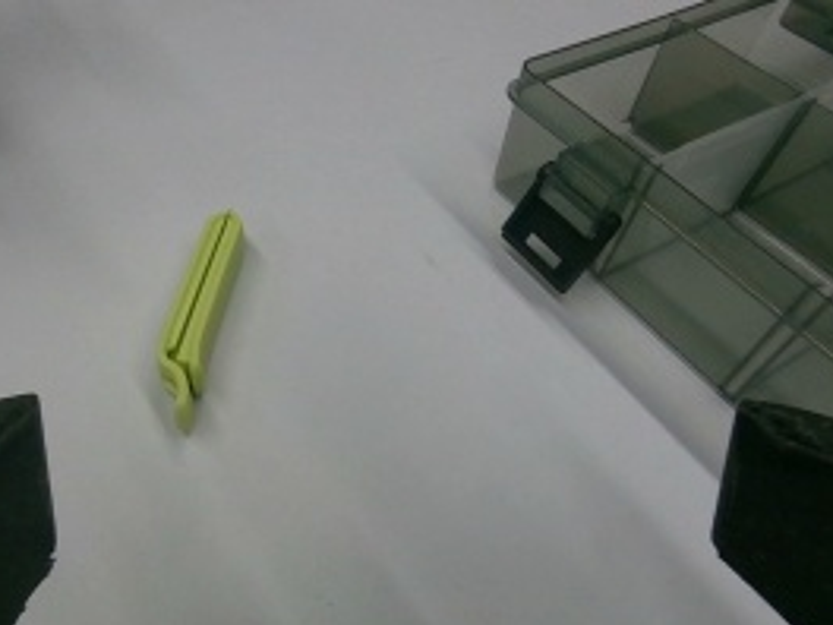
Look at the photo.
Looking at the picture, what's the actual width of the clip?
Looks like 13 millimeters.
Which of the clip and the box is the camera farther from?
The farther one is the box.
